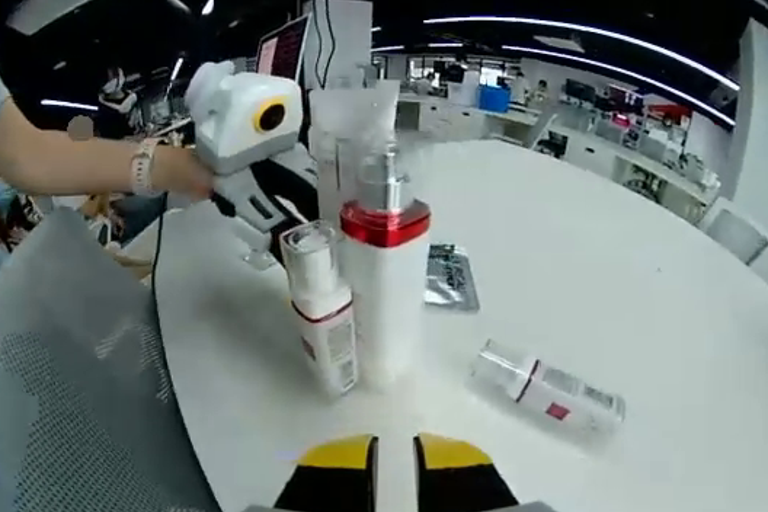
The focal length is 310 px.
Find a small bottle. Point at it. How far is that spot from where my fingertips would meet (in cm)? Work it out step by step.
Where the fingertips would meet: at (422, 424), depth ≈ 12.8 cm
Small bottle: at (322, 314), depth ≈ 15.2 cm
Ahead = object depth − fingertip depth = 15.2 − 12.8 = 2.4 cm
Right of the fingertips ≈ -4.9 cm
Down from the fingertips ≈ -4.8 cm
Straight-line distance = √(ahead² + right² + down²) = √(2.4² + (-4.9)² + (-4.8)²) = 7.3 cm
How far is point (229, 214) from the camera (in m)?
0.194
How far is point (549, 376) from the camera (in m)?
0.190
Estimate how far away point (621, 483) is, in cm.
14.4
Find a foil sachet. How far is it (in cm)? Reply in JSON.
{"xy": [448, 274], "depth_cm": 32.3}
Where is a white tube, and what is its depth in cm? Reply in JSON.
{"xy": [339, 133], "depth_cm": 13.9}
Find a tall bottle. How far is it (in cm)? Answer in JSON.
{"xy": [383, 285], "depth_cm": 15.3}
